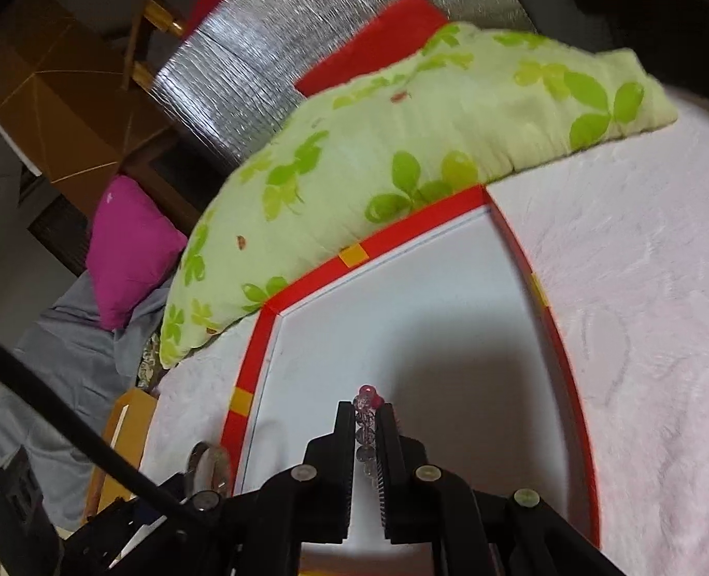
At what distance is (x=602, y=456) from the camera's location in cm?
10.0

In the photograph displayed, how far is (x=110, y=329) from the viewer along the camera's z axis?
27.58 inches

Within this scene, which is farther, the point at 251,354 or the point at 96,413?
the point at 96,413

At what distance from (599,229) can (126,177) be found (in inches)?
41.47

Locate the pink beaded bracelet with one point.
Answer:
(367, 419)

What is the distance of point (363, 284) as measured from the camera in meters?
0.30

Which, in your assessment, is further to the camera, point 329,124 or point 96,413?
point 96,413

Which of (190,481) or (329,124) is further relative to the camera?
(329,124)

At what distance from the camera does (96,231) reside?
2.412 ft

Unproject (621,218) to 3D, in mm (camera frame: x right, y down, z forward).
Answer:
(195, -59, 170)

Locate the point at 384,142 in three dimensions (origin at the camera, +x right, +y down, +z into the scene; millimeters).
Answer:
(28, -141, 285)

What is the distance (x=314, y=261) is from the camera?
0.36m

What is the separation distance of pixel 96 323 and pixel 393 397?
37.27 inches

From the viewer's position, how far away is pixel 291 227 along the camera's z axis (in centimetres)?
35.1

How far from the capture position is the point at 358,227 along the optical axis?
0.32 metres

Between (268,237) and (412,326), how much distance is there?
0.728 ft

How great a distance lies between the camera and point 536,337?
6.28 inches
